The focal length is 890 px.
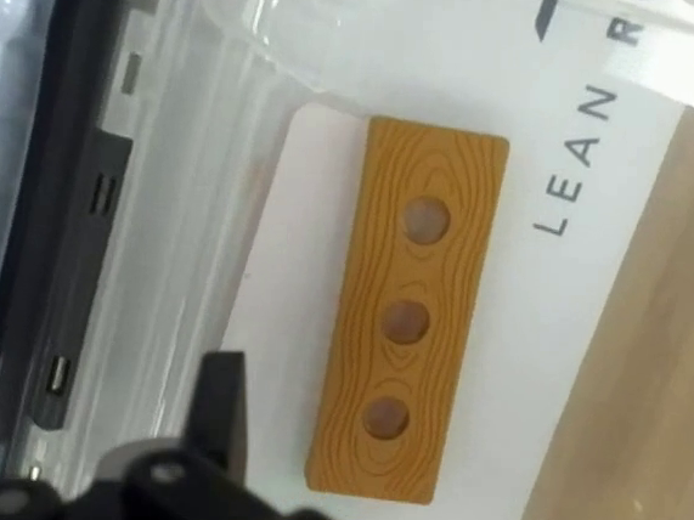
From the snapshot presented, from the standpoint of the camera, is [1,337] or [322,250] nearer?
[1,337]

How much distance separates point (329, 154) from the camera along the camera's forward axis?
0.253m

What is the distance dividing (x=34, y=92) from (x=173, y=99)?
0.035m

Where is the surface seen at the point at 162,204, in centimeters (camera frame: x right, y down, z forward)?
(-5.1, -1.5, 24.3)

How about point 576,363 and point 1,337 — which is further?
point 576,363

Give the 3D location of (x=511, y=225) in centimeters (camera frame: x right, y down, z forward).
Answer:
(4.9, -1.0, 26.8)

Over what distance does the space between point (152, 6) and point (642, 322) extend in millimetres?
173

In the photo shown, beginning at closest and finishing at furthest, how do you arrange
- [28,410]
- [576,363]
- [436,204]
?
[28,410] → [436,204] → [576,363]

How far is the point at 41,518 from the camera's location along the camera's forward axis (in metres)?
0.104

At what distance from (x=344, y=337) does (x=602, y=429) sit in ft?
0.303

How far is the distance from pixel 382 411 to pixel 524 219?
7.2 cm

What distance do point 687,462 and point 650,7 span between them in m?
0.144

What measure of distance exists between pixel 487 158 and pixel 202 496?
16.3 cm

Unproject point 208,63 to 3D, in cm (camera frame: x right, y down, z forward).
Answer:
(-3.7, -5.2, 23.8)

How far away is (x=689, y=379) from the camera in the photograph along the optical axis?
0.937 feet

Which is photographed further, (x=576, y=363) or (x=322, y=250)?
(x=576, y=363)

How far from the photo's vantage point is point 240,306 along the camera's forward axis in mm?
257

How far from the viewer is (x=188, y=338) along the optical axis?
0.257 metres

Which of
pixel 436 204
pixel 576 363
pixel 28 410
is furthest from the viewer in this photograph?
pixel 576 363

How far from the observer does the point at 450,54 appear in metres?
0.256

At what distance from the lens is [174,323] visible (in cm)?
25.5

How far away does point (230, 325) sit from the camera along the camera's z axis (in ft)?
0.846

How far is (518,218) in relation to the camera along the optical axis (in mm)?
268
